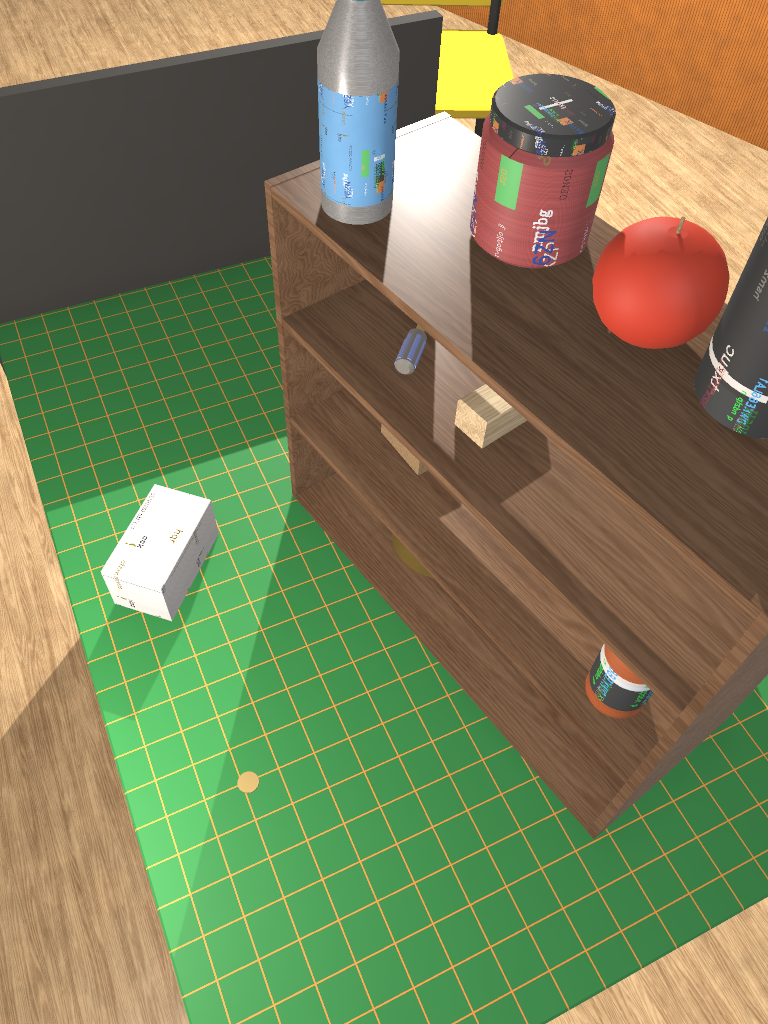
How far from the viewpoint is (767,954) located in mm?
1399

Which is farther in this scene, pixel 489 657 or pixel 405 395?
pixel 489 657

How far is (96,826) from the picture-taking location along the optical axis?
58.45 inches

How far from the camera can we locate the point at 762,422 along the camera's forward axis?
0.498 metres

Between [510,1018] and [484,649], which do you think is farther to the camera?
[484,649]

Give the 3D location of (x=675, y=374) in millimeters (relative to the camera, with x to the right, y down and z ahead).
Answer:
(189, -89, 547)

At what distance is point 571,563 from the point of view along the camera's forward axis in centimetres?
61.6

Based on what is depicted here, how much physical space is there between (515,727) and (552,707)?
0.044 m

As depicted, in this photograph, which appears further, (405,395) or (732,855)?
(732,855)

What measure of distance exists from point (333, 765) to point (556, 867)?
22.1 centimetres

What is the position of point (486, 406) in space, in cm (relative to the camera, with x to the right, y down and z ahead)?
(8.1, -8.3, 66.4)

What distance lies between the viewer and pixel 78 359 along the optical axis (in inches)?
43.54

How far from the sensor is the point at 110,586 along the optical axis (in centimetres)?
86.1

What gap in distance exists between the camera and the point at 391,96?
1.853 ft

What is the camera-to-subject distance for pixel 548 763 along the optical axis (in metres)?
0.797

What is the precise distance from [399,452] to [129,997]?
1048mm

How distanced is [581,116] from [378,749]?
56.7 centimetres
